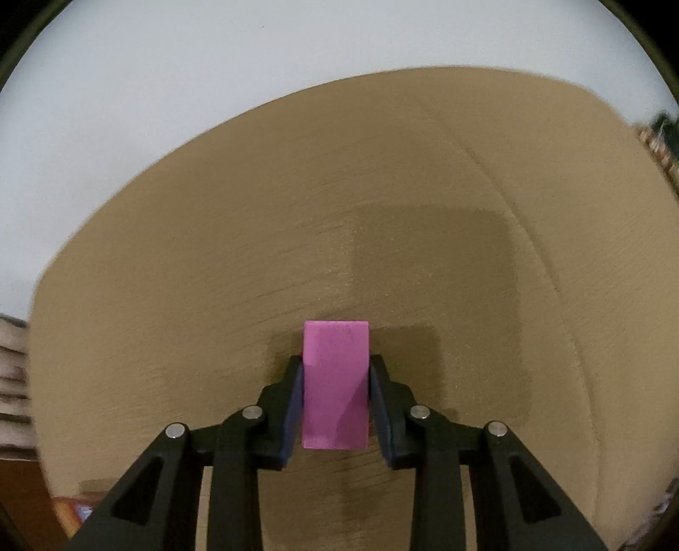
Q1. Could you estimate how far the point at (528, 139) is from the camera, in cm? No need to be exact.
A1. around 13 cm

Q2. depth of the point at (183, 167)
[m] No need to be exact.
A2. around 0.19 m

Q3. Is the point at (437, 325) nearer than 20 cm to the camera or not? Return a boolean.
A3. true

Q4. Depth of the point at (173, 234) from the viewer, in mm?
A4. around 163 mm

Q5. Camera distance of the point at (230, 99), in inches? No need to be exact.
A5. around 8 in

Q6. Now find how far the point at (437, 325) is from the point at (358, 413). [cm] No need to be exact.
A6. around 5 cm

